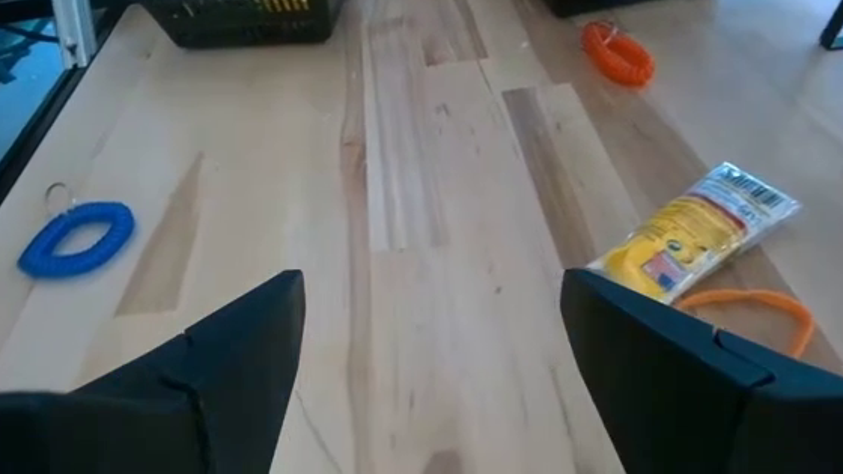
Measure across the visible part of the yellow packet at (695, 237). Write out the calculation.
Actual size ≈ 3.1 cm
Opposite edges: (670, 204), (717, 266)
Size in pixels = √((717 - 670)² + (266 - 204)²) = 78 px
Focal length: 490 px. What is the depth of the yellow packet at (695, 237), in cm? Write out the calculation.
Depth = focal length × actual size / size in pixels = 490 × 3.1 / 78 = 19.5 cm
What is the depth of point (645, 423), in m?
0.078
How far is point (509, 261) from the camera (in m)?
0.228
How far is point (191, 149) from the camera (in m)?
0.311
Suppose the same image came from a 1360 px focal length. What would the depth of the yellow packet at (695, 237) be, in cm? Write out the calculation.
Depth = focal length × actual size / size in pixels = 1360 × 3.1 / 78 = 54.1 cm
